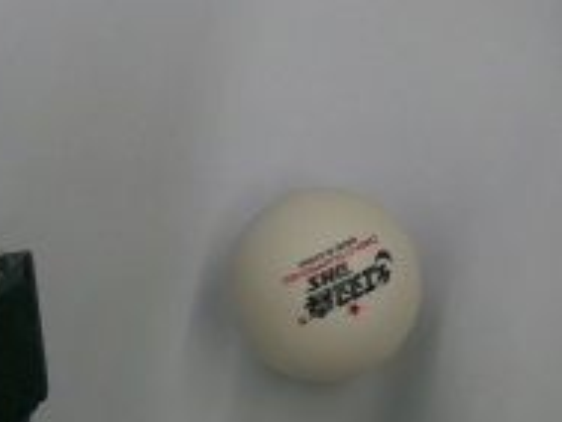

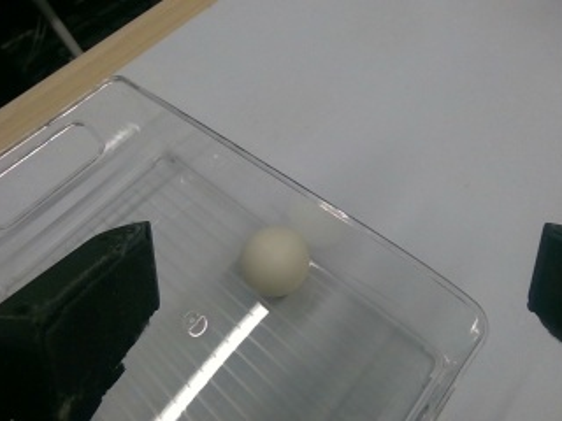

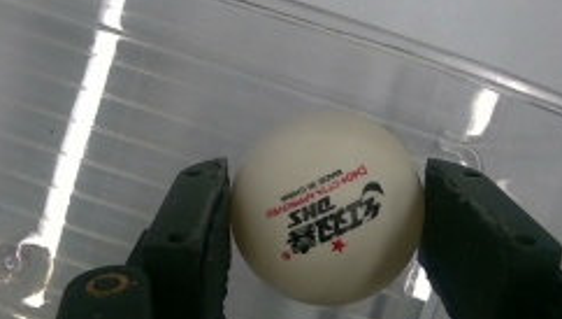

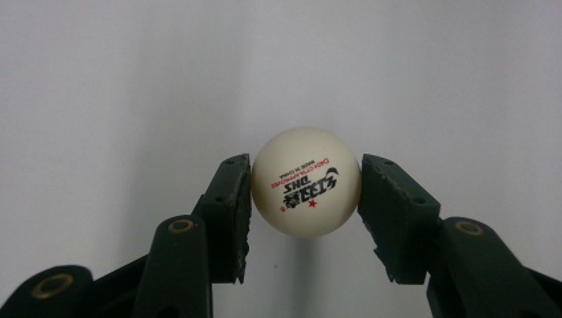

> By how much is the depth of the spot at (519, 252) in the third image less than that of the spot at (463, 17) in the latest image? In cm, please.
9 cm
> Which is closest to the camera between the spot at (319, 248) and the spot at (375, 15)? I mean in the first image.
the spot at (319, 248)
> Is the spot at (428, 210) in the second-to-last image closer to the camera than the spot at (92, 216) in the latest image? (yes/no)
yes
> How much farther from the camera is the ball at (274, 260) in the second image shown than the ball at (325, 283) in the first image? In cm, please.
10 cm
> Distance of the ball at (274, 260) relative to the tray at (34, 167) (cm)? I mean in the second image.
23 cm
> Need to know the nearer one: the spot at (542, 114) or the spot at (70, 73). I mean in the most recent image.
the spot at (542, 114)
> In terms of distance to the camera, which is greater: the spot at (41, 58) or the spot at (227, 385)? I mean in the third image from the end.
the spot at (41, 58)
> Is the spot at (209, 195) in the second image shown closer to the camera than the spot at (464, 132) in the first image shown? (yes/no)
no
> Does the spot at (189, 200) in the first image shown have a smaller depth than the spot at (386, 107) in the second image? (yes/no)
yes
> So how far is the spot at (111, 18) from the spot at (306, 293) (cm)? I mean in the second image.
195 cm
